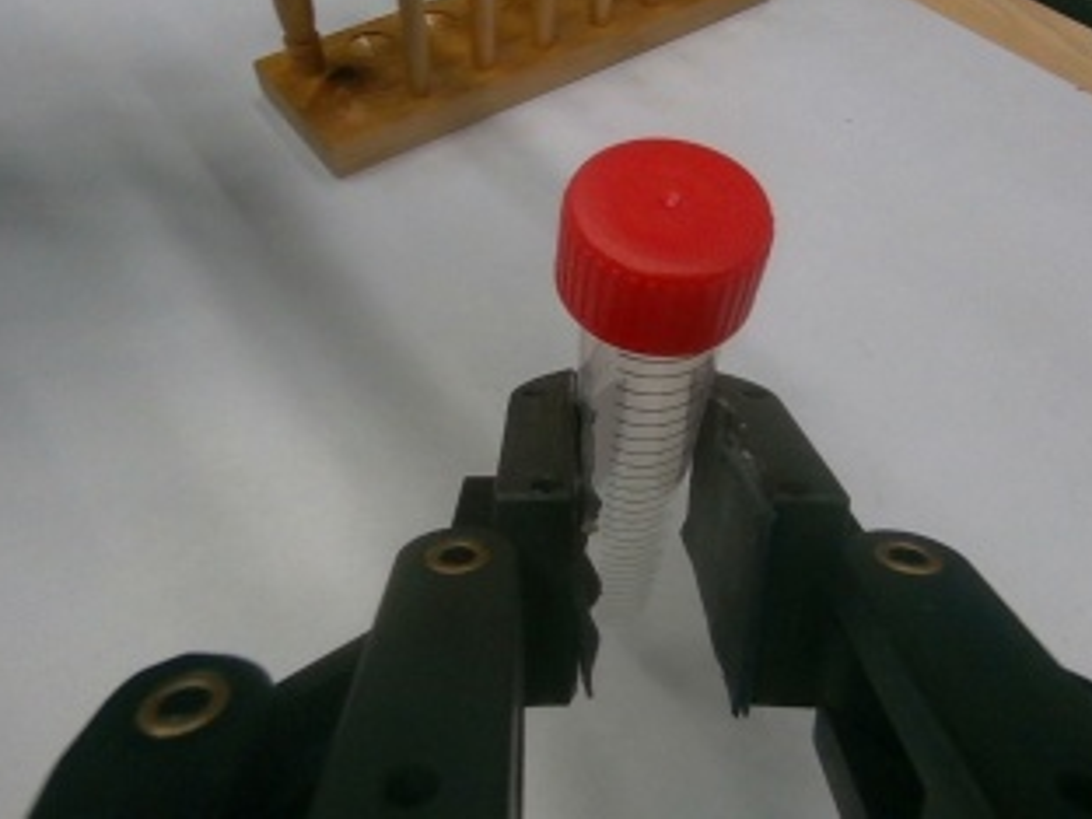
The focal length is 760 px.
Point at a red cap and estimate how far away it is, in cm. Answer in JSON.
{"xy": [670, 225], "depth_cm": 6.8}
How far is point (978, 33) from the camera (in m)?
0.406
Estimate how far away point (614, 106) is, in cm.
32.4
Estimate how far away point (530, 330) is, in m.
0.254
